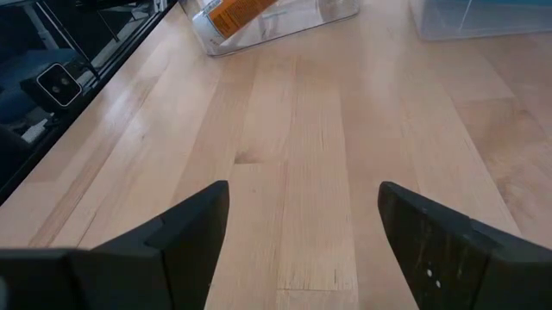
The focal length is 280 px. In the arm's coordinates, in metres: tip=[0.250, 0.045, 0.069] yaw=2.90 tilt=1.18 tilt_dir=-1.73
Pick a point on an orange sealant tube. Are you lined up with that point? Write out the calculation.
Orange sealant tube: pixel (225, 15)
Going straight down, the gripper lands at: (320, 284)
Gap right in the picture ≈ -0.078 m
Gap up in the picture ≈ 0.311 m
Picture right, in the arm's axes = (cos(yaw), sin(yaw)) = (cos(2.90), sin(2.90)) = (-0.971, 0.239)
Picture up, in the arm's axes = (-sin(yaw), cos(yaw)) = (-0.239, -0.971)
Move = gap right * picture right + gap up * picture up = -0.078 * (-0.971, 0.239) + 0.311 * (-0.239, -0.971) = (0.001, -0.321) m
Target = tip + move = (0.250, 0.045) + (0.001, -0.321) = (0.251, -0.276) m
Distance to move = sqrt(0.001^2 + (-0.321)^2) = 0.321 m
Lined up (within 0.02 m)? 0.321 >= 0.02, so no
